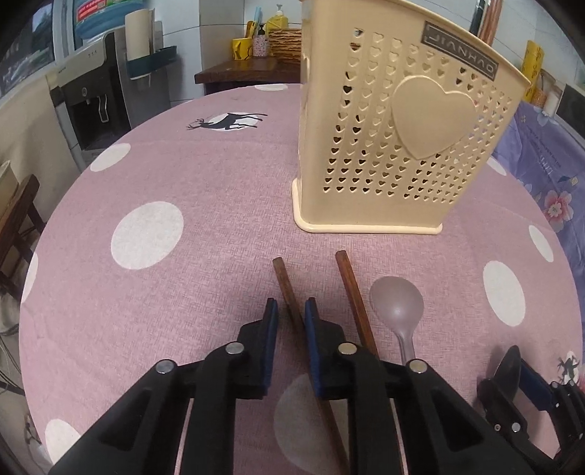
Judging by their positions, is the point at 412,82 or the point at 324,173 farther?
the point at 324,173

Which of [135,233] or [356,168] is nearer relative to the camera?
[356,168]

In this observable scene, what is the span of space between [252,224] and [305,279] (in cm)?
5.8

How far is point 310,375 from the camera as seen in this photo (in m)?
0.106

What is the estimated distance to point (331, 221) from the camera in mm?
163

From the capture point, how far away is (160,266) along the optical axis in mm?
141

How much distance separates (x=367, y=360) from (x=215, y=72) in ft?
2.640

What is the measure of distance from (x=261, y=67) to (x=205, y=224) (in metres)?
0.697

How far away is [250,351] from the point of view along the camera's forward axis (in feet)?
0.260

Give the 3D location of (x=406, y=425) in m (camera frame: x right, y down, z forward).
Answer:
(0.037, 0.059, 0.048)

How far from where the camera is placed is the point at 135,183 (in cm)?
19.7

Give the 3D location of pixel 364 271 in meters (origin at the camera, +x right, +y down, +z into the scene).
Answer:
(0.049, 0.023, 0.149)

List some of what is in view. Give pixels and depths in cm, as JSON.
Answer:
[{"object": "pink dotted tablecloth", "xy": [197, 182], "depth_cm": 19.8}, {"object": "grey spoon", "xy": [396, 304], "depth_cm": 12.9}, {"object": "cream utensil holder", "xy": [403, 144], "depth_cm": 10.9}]

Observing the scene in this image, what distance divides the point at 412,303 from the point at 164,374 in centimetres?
14.1

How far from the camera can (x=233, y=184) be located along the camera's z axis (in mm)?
197

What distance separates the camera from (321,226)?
6.49 inches

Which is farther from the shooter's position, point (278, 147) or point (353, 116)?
point (278, 147)

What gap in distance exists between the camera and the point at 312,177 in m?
0.133
